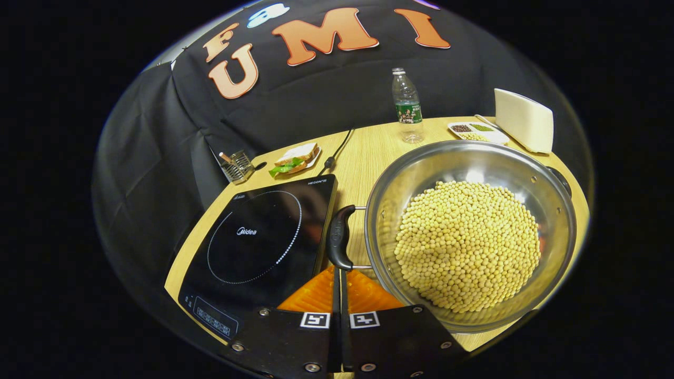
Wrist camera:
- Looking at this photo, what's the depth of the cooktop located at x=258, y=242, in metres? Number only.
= 0.204
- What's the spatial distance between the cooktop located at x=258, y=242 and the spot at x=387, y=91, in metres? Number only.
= 0.654
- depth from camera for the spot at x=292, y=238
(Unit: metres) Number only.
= 0.196
